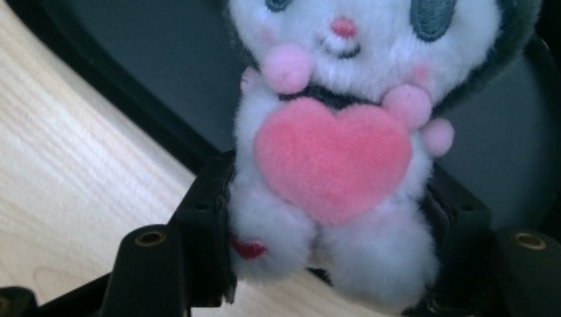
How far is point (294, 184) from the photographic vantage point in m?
0.063

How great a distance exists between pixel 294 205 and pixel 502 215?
0.479ft

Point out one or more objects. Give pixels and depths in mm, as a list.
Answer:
- plush toy (334, 159): 61 mm
- counter (45, 149): 170 mm

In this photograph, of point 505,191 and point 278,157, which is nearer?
point 278,157

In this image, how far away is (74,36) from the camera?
0.169 m

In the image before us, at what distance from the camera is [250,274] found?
2.87 inches

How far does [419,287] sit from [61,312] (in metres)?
0.066

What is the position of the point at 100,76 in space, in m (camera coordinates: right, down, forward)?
(-0.086, -0.039, 0.168)

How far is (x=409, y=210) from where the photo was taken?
7.0 centimetres

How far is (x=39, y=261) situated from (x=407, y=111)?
0.610ft

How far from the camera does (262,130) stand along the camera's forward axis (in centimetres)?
6.5

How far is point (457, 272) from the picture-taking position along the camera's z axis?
70 millimetres

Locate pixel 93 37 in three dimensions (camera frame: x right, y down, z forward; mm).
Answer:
(-89, -58, 169)

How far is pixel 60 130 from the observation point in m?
0.170

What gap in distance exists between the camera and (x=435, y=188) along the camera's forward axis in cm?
7.6

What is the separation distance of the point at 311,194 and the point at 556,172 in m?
0.163

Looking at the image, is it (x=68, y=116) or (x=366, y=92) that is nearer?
(x=366, y=92)
